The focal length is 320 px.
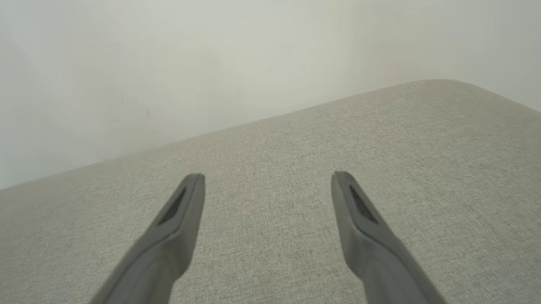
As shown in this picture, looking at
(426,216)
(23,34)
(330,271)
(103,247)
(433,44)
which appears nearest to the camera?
(330,271)

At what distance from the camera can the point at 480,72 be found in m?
0.631

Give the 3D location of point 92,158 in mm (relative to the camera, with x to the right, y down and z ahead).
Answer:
(-351, 13, 627)

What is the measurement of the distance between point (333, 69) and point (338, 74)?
1.3 centimetres

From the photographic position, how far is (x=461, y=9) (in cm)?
57.9

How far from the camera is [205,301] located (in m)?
0.193

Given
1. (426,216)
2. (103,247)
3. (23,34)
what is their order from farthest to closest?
(23,34)
(103,247)
(426,216)

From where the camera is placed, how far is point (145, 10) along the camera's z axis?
1.748ft

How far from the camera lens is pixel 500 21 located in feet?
1.949

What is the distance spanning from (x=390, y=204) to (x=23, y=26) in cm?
62.1

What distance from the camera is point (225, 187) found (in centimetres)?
29.4

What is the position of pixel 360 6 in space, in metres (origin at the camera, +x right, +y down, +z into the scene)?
(0.157, -0.254, 0.561)

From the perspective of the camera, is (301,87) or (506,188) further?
(301,87)

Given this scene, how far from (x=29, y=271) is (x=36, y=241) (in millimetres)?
45

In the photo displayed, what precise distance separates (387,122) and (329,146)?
0.078 meters

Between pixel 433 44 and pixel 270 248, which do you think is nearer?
pixel 270 248

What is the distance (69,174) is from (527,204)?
0.493m

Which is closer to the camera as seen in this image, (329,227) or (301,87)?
(329,227)

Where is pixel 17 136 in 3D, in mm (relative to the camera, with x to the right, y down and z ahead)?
(-476, -29, 595)

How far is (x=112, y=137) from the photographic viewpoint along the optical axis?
61.6cm

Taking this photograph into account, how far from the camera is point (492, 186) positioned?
229mm

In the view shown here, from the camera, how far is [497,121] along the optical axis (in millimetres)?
311

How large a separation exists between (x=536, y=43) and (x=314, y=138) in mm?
592
